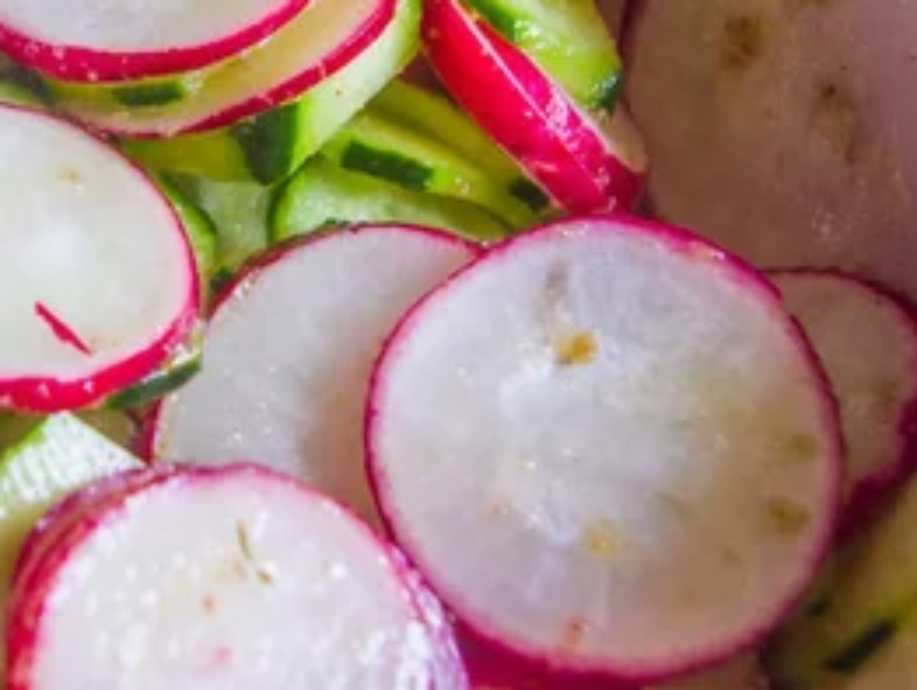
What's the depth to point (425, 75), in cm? 27.9cm
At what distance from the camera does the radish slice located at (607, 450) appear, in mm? 249mm
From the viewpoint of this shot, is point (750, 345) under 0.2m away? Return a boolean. false
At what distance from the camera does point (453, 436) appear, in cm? 24.9cm
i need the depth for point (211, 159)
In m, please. 0.266m
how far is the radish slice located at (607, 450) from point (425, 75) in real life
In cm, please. 4.5cm
